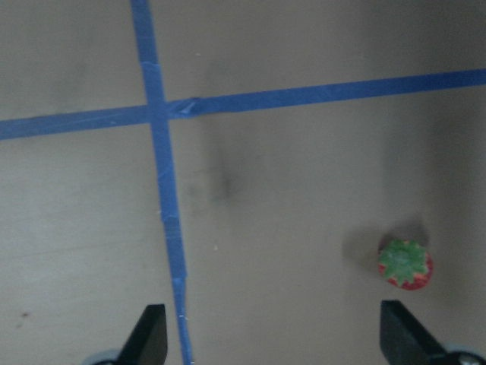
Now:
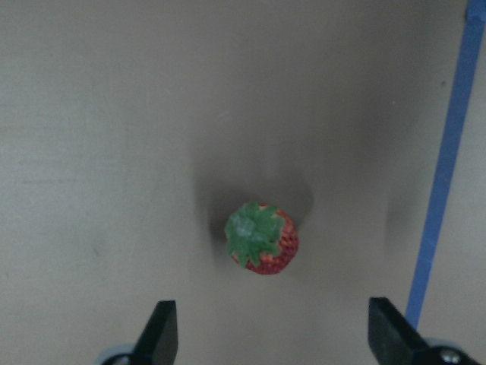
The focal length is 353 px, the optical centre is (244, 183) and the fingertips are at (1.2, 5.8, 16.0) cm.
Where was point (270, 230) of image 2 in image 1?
[419, 257]
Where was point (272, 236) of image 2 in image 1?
[421, 261]
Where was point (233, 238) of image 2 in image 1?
[393, 265]
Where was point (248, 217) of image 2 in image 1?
[401, 249]
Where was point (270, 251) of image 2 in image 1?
[422, 271]
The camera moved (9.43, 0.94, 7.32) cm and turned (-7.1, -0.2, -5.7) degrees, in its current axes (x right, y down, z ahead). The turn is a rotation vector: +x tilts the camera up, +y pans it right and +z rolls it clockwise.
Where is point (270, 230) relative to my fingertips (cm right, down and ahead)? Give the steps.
In image 1: (419, 257)
Lens distortion: small
Without the rotation = (419, 257) rotated by (7.1, 0.2, 5.7) degrees = (411, 229)
Shift in x = 411 − 270 = 141 px
Pixels from centre = 411 − 244 = 167 px
Depth = (focal length × move right − pixels from centre × move ahead) ÷ shift = (353 × 9.43 − 167 × 7.32) ÷ 141 = (3328.79 − 1222.44) ÷ 141 = 2106.35 ÷ 141 = 14.9 cm
Right of the camera = (x − centre x) × depth ÷ focal length = (270 − 244) × 14.9 ÷ 353 = 1.1 cm
Down from the camera = (y − centre y) × depth ÷ focal length = (230 − 183) × 14.9 ÷ 353 = 2.0 cm
From the fingertips = (right, down, depth) − fingertips = (1.1, 2.0, 14.9) − (1.2, 5.8, 16.0) = (-0.1, -3.8, -1.1) cm
Would closing now pinch that exact spot? no
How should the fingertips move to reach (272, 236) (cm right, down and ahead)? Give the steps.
In image 1: (421, 261)
Lens distortion: small
Without the rotation = (421, 261) rotated by (7.1, 0.2, 5.7) degrees = (412, 233)
Shift in x = 412 − 272 = 140 px
Pixels from centre = 412 − 244 = 168 px
Depth = (focal length × move right − pixels from centre × move ahead) ÷ shift = (353 × 9.43 − 168 × 7.32) ÷ 140 = (3328.79 − 1229.76) ÷ 140 = 2099.03 ÷ 140 = 15.0 cm
Right of the camera = (x − centre x) × depth ÷ focal length = (272 − 244) × 15.0 ÷ 353 = 1.2 cm
Down from the camera = (y − centre y) × depth ÷ focal length = (236 − 183) × 15.0 ÷ 353 = 2.3 cm
From the fingertips = (right, down, depth) − fingertips = (1.2, 2.3, 15.0) − (1.2, 5.8, 16.0) = (0.0, -3.5, -1.0) cm
Would closing now pinch that exact spot? no
